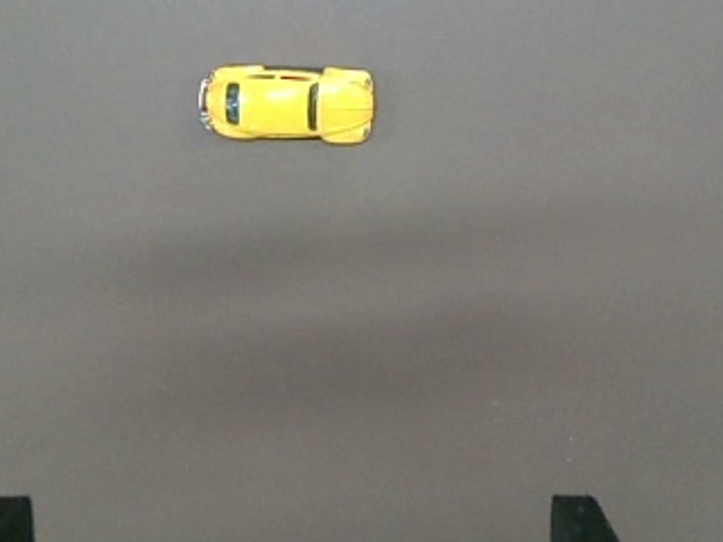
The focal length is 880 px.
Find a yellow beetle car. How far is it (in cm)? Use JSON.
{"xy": [245, 100], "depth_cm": 54.4}
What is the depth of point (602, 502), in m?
0.62
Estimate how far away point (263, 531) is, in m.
0.62
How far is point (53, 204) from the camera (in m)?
0.58
